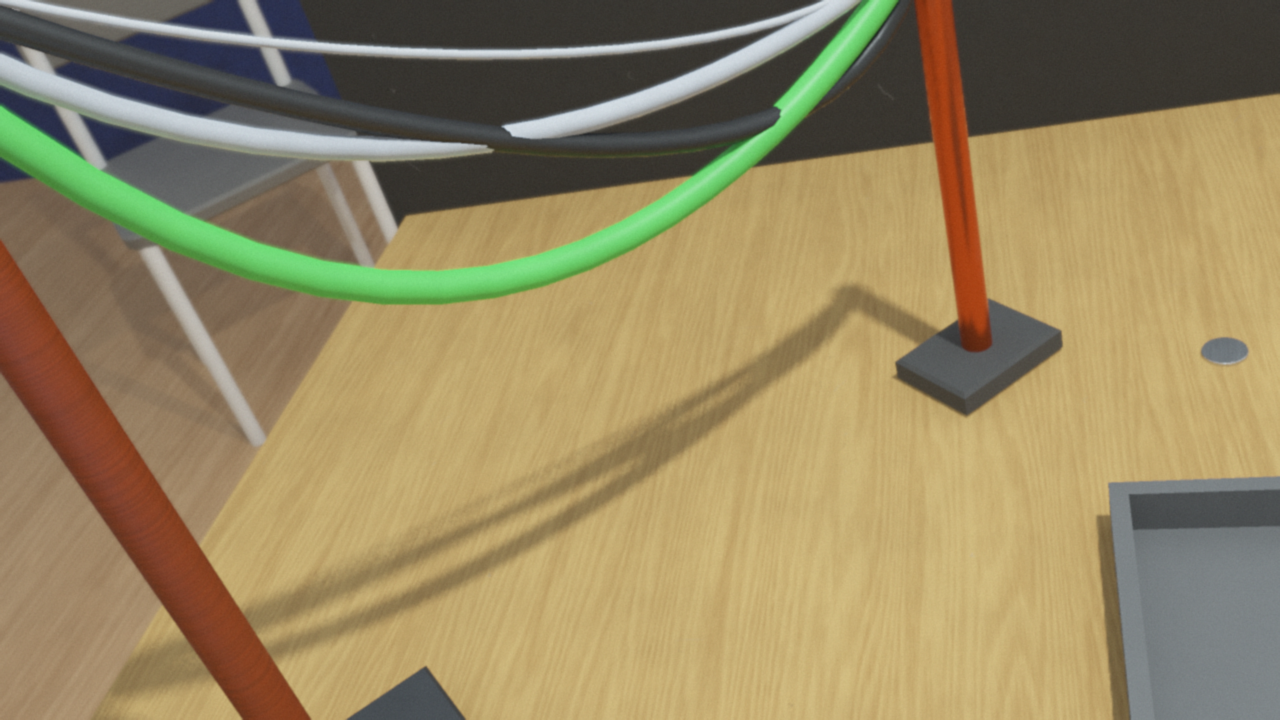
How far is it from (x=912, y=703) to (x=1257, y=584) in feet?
0.49

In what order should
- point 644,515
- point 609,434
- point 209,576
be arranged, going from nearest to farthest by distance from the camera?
point 209,576 < point 644,515 < point 609,434

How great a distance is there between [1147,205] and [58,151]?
1.986ft

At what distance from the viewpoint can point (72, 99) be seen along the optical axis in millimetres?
373

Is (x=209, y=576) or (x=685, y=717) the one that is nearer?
(x=209, y=576)

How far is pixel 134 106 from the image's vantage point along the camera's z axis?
1.261 feet

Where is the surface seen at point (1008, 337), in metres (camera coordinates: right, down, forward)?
(0.194, -0.012, 0.657)

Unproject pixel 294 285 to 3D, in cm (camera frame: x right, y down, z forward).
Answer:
(-11.9, -2.6, 43.2)

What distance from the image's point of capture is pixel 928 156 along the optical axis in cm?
86.0

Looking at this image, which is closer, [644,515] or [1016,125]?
[644,515]

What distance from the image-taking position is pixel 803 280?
777 millimetres

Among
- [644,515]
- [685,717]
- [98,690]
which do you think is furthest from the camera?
[98,690]

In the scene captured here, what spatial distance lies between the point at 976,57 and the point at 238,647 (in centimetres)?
60.4

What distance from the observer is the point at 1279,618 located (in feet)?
1.62

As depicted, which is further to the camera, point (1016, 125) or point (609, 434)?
point (1016, 125)

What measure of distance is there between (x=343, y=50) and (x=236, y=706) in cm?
25.3

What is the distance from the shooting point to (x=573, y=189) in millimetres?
953

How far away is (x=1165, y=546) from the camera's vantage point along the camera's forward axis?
537 mm

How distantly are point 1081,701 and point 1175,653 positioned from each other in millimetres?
42

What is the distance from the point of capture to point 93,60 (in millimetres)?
372

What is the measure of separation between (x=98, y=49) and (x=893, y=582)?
0.39 m

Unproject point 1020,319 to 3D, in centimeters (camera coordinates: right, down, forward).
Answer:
(20.3, -2.2, 66.7)

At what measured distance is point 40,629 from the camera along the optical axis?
2.03 meters
